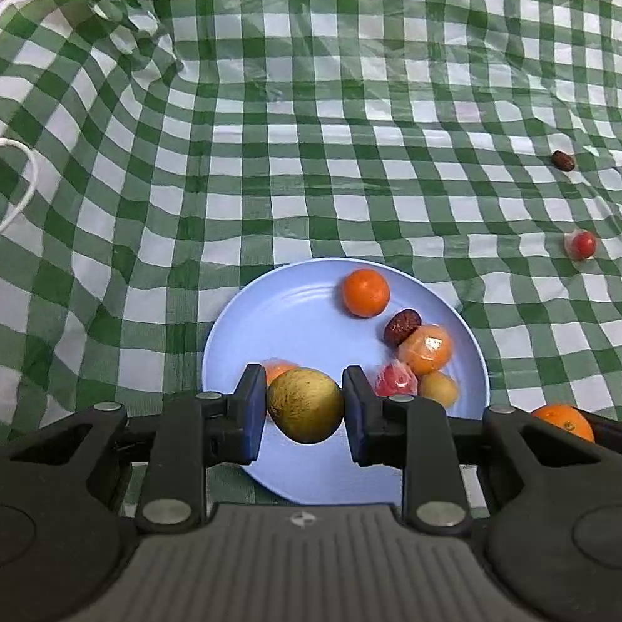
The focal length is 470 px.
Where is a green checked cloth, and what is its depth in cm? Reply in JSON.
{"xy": [320, 96], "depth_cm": 55.7}
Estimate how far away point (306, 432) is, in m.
0.124
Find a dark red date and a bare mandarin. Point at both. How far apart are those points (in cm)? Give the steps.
Dark red date: pixel (402, 326), depth ≈ 33.7 cm
Bare mandarin: pixel (367, 293), depth ≈ 34.8 cm
Offset across the image ≈ 3.5 cm
Depth offset = 34.8 − 33.7 = 1.1 cm
Straight-line distance = √(offset across the image² + depth offset²) = √(3.5² + 1.1²) = 3.7 cm
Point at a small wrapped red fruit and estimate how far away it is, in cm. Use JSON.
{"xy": [579, 244], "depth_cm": 41.5}
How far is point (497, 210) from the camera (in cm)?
46.4
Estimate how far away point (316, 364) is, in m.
0.328
